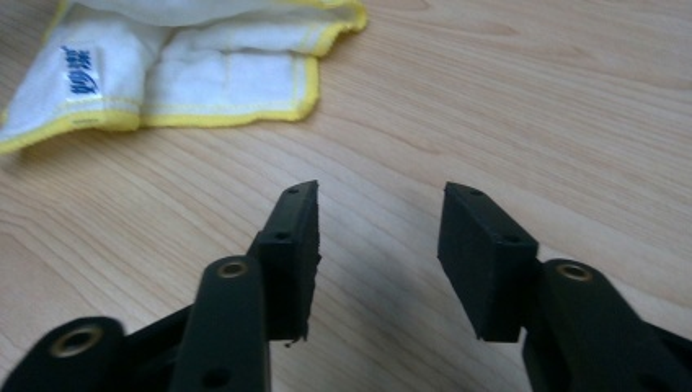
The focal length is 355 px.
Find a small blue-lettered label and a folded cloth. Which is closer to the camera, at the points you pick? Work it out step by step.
Small blue-lettered label: at (80, 71), depth ~ 14.4 cm
Folded cloth: at (186, 74), depth ~ 17.8 cm
Comparison: 14.4 < 17.8
Closer to the camera: small blue-lettered label
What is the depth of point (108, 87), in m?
0.15
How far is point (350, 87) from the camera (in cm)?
17.1
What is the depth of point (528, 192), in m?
0.14
